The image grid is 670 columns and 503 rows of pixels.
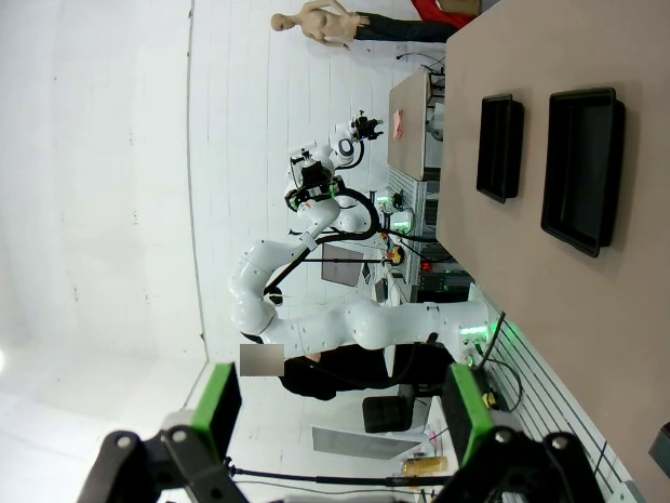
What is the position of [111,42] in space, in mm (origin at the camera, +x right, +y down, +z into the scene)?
(-2140, -2022, 2889)

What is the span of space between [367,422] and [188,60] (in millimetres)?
3536

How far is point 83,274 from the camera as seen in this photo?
11.342 feet

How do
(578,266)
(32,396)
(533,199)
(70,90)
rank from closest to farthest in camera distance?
(578,266) → (533,199) → (32,396) → (70,90)

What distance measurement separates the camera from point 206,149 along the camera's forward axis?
3335mm

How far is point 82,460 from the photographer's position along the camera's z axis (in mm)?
2217

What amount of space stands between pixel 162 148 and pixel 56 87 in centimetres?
145.0

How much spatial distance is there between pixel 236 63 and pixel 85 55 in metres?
1.584

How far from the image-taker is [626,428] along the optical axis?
0.981 feet

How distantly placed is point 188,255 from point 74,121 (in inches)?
72.24

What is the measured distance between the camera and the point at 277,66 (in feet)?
10.498

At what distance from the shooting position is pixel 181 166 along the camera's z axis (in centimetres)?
330.4

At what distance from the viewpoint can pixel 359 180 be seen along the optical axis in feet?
11.648

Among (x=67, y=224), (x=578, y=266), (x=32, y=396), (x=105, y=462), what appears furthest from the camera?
(x=67, y=224)

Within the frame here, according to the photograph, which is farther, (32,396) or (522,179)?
(32,396)

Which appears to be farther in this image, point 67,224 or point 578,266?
point 67,224

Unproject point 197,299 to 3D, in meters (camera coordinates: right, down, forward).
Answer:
(-1.373, 0.468, 3.659)

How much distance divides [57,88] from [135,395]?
3140mm

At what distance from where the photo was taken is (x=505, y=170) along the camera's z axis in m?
0.600

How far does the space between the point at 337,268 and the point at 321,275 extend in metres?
0.154

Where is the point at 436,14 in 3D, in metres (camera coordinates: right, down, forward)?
(0.827, -1.957, 2.693)

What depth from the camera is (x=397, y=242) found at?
232.4 cm

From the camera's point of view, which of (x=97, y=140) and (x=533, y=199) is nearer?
(x=533, y=199)
